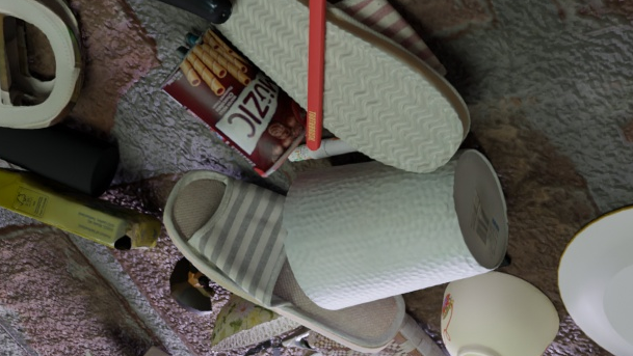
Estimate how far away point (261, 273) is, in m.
0.94
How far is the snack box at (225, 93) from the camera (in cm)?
82.9
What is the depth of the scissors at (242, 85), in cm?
87.9
